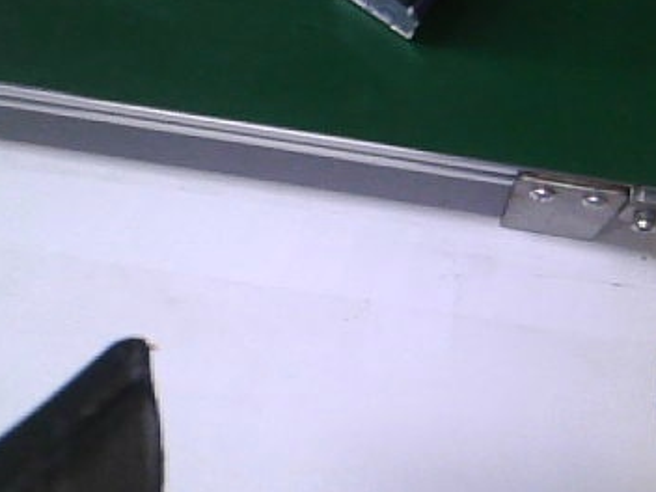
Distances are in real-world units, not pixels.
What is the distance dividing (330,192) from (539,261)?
0.266 feet

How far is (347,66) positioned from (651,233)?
0.438 ft

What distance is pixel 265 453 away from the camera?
0.328 metres

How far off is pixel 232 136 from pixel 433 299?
0.098 meters

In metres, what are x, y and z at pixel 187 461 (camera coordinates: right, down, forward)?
(-0.047, 0.073, 0.330)

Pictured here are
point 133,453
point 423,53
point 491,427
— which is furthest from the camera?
point 491,427

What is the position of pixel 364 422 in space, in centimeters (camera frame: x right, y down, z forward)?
(1.3, 6.0, 32.7)

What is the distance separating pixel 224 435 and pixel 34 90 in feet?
0.435

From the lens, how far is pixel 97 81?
0.284m

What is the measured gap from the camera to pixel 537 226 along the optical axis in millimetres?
321

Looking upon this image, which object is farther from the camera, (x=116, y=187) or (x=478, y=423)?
(x=116, y=187)

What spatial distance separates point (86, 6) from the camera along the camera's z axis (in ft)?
0.949

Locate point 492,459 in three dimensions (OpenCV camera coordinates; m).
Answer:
(0.057, 0.072, 0.320)

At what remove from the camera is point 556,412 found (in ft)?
1.053

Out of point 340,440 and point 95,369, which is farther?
point 340,440

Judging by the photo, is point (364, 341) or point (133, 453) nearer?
point (133, 453)

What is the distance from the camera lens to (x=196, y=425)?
0.333 meters

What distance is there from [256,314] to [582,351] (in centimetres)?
11.7

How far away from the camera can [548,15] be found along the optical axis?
0.275 meters

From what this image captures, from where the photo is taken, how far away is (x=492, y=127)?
27.1cm

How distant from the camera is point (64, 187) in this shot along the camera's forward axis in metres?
0.354

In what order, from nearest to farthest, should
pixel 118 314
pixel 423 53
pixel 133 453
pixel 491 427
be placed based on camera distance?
pixel 133 453
pixel 423 53
pixel 491 427
pixel 118 314
